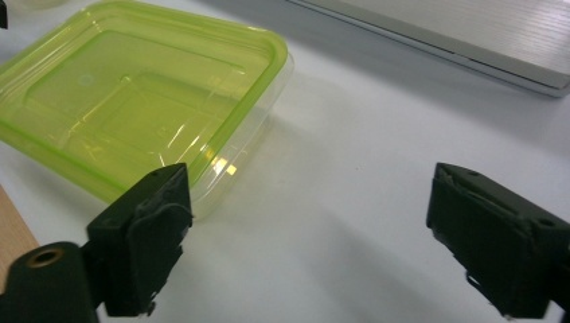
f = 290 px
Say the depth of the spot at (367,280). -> Maybe 0.130 metres.
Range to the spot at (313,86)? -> The spot at (313,86) sits about 0.197 metres away.
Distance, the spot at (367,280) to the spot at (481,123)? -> Somewhere around 0.114 metres.
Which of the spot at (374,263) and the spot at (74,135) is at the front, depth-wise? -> the spot at (374,263)
